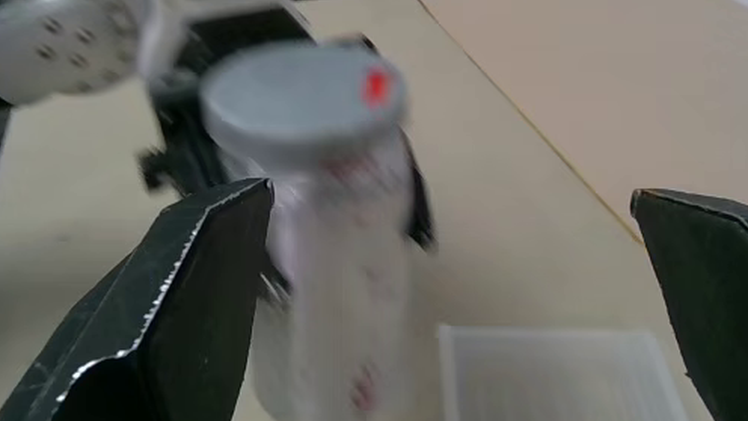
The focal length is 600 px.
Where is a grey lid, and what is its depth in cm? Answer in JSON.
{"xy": [288, 107], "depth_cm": 13.7}
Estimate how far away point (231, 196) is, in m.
0.08
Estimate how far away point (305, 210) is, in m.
0.14
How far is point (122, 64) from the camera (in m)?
0.26
